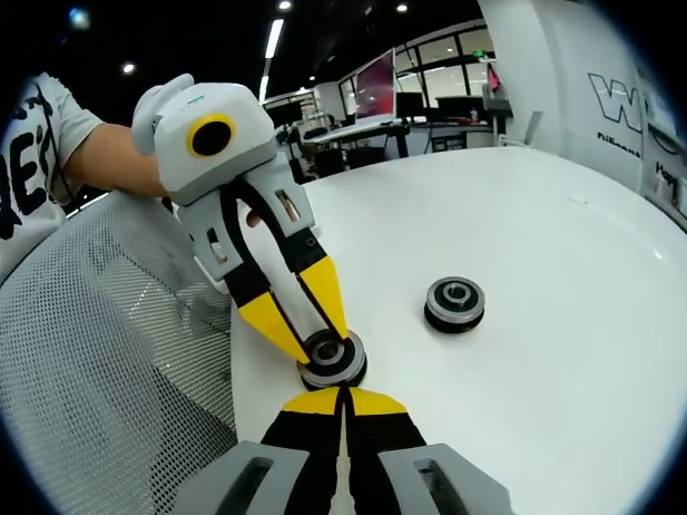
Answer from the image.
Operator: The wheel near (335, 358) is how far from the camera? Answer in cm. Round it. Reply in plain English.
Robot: Seen from the camera, the wheel near (335, 358) lies at a depth of 13 centimetres.
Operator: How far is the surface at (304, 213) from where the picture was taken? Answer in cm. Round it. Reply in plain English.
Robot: The surface at (304, 213) sits 14 centimetres from the camera.
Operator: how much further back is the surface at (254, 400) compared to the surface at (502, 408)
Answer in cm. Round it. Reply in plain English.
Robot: Along the depth axis, the surface at (254, 400) lies beyond the surface at (502, 408) by 4 centimetres.
